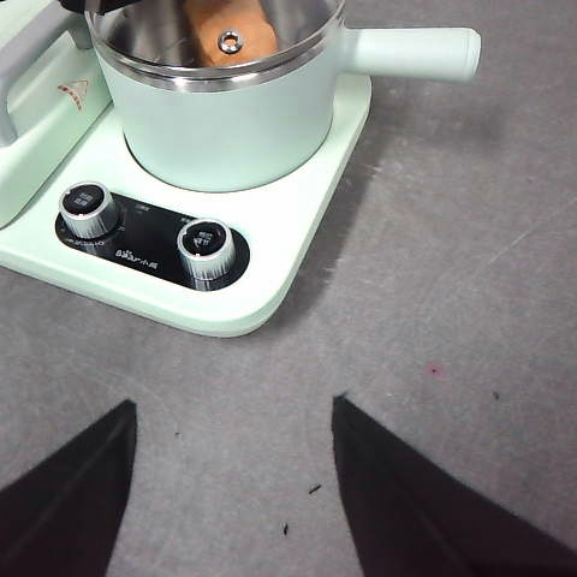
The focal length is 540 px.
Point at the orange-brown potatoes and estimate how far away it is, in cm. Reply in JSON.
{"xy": [219, 27], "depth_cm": 32.6}
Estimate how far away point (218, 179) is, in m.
0.351
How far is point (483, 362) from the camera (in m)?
0.339
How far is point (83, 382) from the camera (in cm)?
35.6
